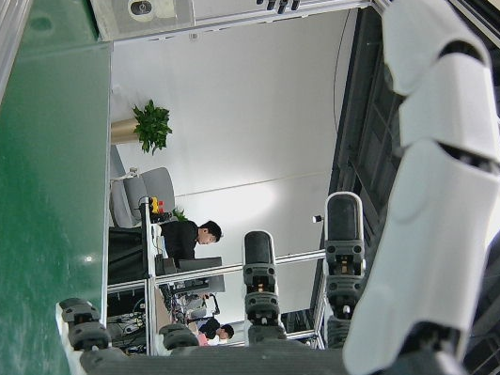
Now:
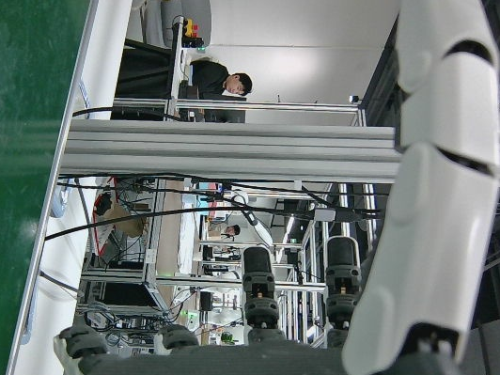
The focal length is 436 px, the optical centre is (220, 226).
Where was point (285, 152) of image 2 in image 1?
out of view
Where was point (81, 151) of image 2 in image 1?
out of view
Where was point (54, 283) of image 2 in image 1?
out of view
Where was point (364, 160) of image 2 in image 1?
out of view
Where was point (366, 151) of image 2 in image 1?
out of view
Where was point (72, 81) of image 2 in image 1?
out of view
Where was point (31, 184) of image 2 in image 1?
out of view
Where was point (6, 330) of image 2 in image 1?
out of view
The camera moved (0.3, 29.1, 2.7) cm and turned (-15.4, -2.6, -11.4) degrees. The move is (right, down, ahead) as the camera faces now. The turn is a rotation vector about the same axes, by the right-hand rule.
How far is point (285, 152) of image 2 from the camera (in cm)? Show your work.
In image 1: out of view, so can't triangulate
Estimated depth: about 50.0 cm
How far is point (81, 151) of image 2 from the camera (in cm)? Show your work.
In image 1: out of view, so can't triangulate
Estimated depth: about 50.9 cm
